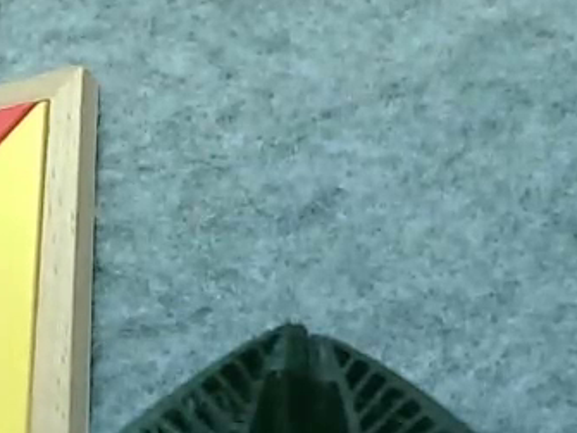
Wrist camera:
Looking through the camera, the surface at (304,81) is about 0.202 meters away.
The surface at (217,78) lies at roughly 0.211 meters from the camera.
The photo places the surface at (224,180) at a depth of 0.197 meters.
As the crow flies, the surface at (186,144) to the surface at (186,171) is 0.008 meters.
Seen from the camera, the surface at (186,171) lies at a depth of 0.202 meters.
A straight line from the surface at (304,81) to the surface at (217,78) would be 0.025 meters long.
Along the camera's viewing axis, the surface at (198,240) is 0.192 meters out.
